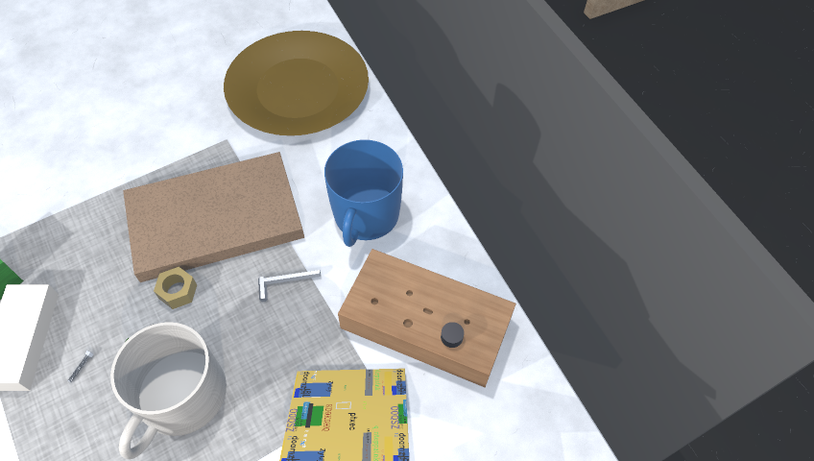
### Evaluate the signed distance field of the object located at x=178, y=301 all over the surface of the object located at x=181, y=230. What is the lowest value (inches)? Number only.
0.2

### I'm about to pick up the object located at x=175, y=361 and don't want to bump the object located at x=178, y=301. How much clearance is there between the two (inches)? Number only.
2.1

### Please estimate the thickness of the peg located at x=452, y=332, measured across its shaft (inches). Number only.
0.9

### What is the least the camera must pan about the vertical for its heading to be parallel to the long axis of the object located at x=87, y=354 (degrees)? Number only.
22

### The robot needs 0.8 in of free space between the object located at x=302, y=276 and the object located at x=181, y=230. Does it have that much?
Yep.

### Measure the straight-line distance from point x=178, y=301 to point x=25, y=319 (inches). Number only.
6.2

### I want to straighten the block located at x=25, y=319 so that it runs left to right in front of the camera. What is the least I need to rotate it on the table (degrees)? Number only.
89

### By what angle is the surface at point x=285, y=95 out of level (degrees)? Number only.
0

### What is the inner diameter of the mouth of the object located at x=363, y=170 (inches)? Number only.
3.4

